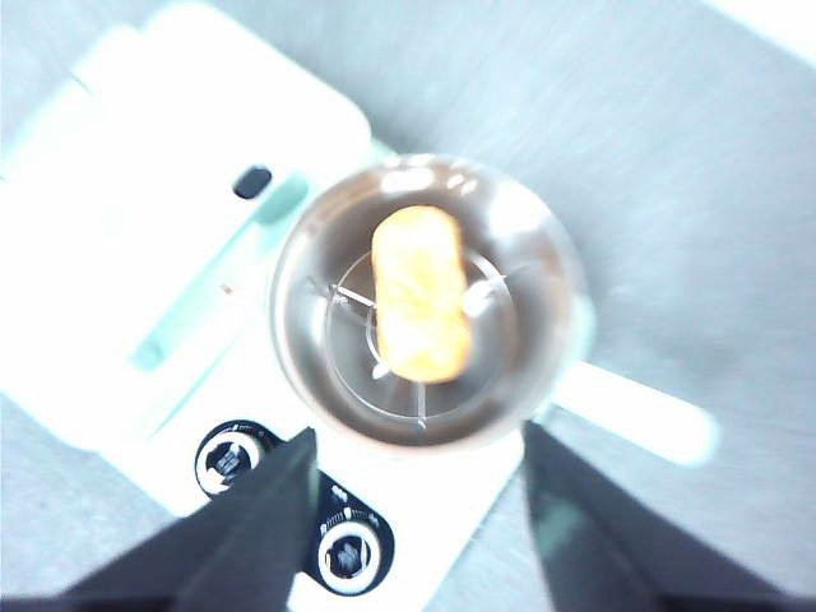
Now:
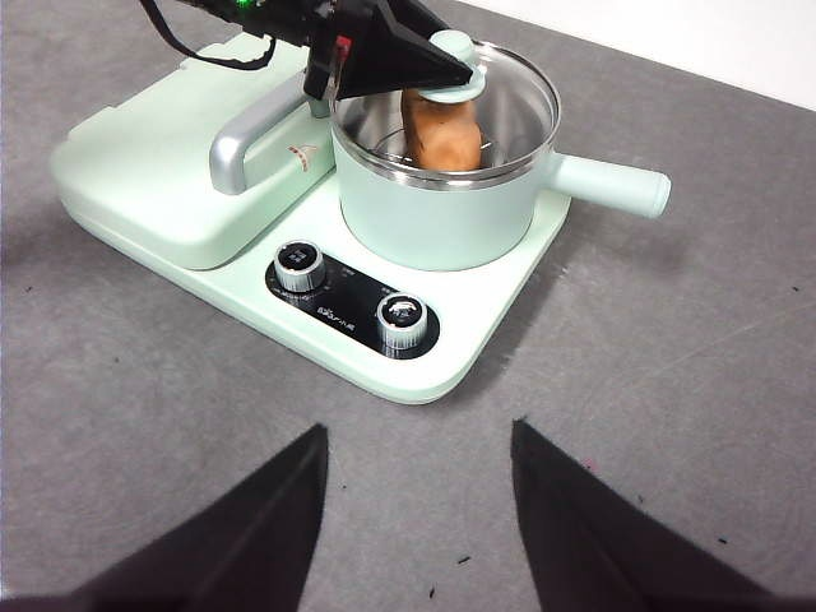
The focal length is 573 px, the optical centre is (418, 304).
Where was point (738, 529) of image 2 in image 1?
out of view
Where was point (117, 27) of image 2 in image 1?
out of view
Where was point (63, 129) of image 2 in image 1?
out of view
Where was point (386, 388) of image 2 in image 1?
out of view
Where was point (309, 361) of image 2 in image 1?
hidden
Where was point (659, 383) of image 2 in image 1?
hidden
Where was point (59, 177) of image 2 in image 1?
out of view
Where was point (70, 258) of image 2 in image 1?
out of view
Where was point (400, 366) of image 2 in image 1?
[344, 607]
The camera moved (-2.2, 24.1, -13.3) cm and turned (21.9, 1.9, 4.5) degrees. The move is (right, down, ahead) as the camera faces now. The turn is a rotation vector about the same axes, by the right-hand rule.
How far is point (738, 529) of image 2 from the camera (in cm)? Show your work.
In image 1: out of view, so can't triangulate
Estimated depth ≈ 36.7 cm
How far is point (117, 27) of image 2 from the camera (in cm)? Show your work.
In image 1: out of view, so can't triangulate
Estimated depth ≈ 70.5 cm
